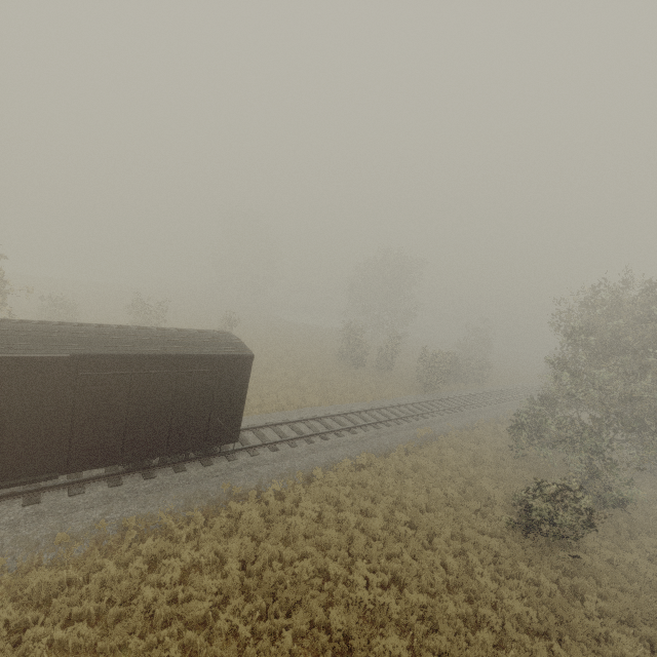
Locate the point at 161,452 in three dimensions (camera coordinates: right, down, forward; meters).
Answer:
(-5.65, 4.19, 11.13)

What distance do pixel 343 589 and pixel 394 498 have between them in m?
5.33

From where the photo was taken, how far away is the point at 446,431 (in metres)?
22.4

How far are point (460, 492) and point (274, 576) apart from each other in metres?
10.4

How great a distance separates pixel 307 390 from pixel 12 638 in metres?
18.4

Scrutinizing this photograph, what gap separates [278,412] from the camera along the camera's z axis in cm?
1983

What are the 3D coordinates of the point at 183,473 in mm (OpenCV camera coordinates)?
(-5413, 5413, 12242)

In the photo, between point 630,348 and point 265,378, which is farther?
point 265,378

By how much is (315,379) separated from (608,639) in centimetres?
2056

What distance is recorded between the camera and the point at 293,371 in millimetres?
27906

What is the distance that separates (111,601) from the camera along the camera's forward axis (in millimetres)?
8188

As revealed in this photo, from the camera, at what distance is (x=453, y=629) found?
8.93m

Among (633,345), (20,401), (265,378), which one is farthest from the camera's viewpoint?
(265,378)

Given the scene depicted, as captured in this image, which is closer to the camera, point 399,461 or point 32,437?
point 32,437

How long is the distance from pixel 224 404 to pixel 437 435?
14927 mm

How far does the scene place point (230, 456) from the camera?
545 inches

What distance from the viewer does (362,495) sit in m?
13.9

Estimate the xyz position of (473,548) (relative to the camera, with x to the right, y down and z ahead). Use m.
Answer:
(5.53, 8.39, 12.52)

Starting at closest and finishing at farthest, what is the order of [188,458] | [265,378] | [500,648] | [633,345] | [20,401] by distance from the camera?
[20,401] → [500,648] → [188,458] → [633,345] → [265,378]

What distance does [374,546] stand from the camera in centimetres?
1097

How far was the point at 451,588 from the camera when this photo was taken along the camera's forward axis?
1067 centimetres
